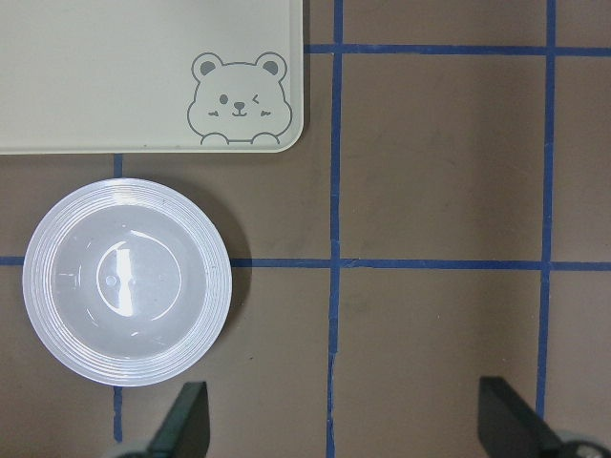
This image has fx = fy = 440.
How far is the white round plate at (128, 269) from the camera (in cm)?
47.6
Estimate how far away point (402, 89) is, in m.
0.498
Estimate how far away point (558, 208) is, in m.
0.502
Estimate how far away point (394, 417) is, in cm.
51.0
